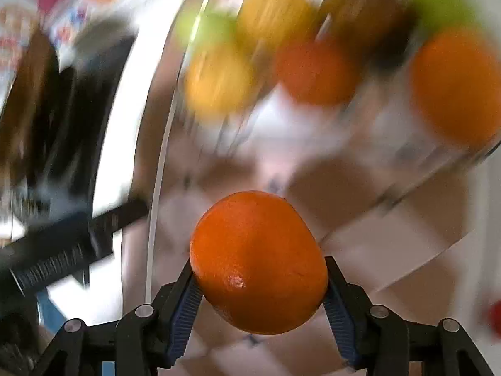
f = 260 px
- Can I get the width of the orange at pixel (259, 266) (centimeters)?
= 4.8
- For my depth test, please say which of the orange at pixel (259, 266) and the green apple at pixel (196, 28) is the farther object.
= green apple
